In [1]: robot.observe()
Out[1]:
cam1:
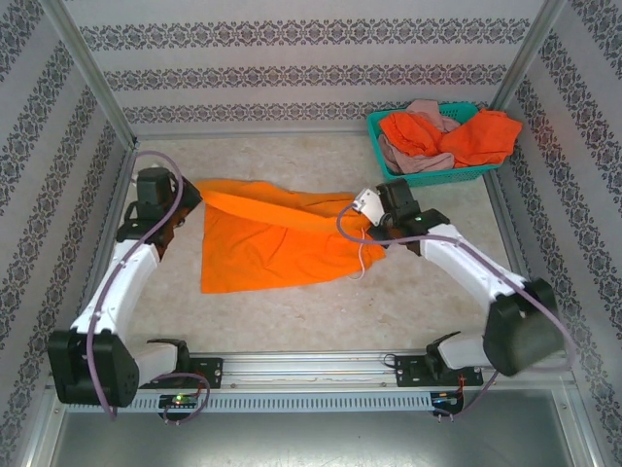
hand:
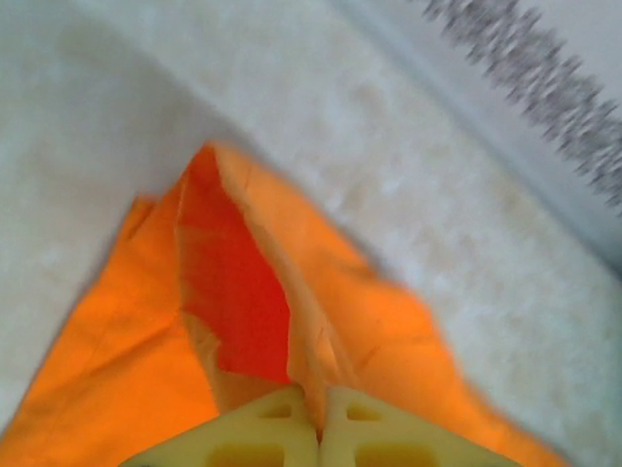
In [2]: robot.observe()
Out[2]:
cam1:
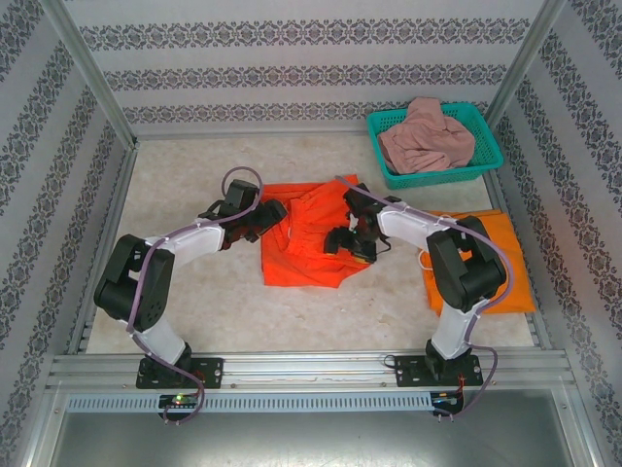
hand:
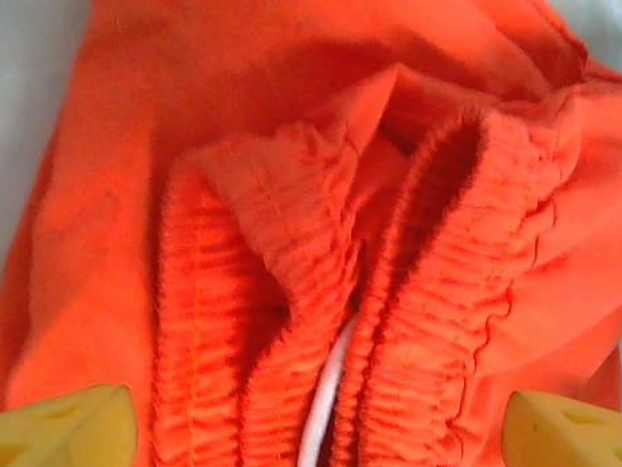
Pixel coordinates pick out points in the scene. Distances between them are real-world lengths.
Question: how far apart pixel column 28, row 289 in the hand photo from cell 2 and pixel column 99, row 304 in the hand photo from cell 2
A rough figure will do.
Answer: 17 millimeters.

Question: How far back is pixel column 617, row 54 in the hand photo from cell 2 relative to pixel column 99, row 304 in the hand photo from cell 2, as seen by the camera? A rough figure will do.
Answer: 178 millimeters.

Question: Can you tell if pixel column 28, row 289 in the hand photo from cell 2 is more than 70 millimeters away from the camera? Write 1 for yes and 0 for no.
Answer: 1

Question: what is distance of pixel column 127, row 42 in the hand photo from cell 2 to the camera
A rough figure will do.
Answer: 126 millimeters.

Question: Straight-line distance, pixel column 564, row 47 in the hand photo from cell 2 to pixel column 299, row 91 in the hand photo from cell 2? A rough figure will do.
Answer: 133 millimeters.

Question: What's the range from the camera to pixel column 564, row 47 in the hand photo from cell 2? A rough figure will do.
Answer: 214 millimeters.

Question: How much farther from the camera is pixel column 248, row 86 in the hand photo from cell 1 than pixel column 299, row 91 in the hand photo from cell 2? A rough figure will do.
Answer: 226 millimeters.

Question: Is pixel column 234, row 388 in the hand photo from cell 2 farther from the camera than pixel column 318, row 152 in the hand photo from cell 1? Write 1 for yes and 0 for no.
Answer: 0

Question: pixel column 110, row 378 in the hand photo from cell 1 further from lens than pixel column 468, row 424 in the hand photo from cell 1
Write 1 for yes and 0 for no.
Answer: 0

